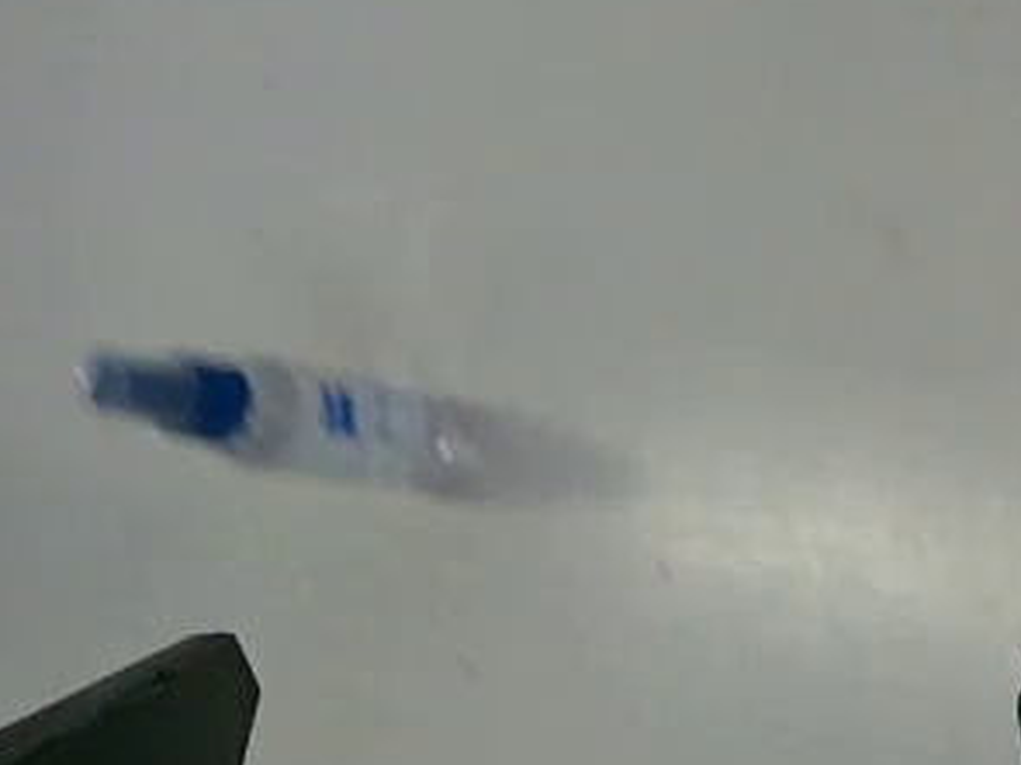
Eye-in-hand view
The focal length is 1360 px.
### Set the gripper width for the bottle located at x=261, y=410: how wide is it?
31 millimeters.

### What's the range from the camera to the bottle located at x=261, y=410?
365 millimeters.

